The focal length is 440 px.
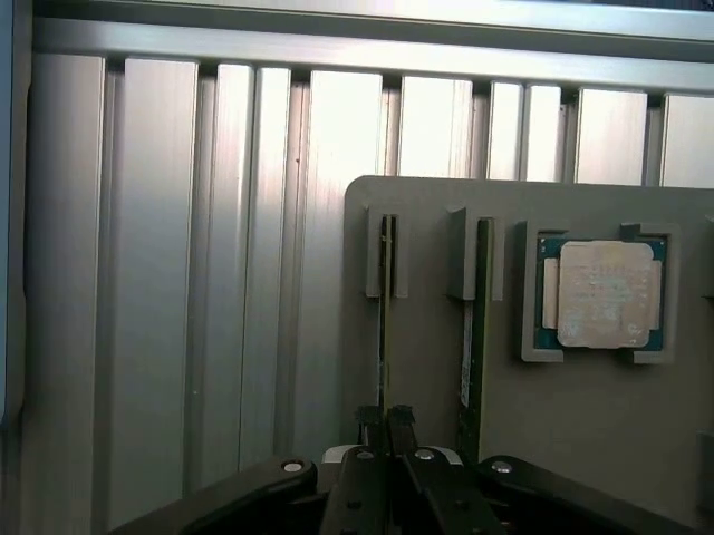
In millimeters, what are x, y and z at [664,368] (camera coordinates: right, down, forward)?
(136, 42, 191)

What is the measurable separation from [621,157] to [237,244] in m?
0.175

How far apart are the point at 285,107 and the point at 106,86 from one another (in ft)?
0.253

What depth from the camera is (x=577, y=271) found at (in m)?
0.175

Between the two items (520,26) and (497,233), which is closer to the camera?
(497,233)

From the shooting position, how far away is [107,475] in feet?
0.625

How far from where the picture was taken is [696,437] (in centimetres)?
19.3

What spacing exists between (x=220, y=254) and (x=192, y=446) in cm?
8.5

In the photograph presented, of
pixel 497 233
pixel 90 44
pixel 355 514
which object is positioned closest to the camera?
pixel 355 514

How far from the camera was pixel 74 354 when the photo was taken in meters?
0.188

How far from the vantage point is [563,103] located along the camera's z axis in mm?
197

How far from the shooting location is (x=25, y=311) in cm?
18.6

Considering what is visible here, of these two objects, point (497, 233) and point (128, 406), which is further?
point (128, 406)

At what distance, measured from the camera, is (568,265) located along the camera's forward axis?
0.573ft

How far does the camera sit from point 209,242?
7.51 inches

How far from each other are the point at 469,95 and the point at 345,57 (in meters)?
0.057

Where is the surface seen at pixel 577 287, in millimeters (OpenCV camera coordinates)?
(89, 6, 175)

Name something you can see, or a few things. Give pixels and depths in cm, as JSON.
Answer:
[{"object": "ram", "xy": [387, 313], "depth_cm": 16.9}]
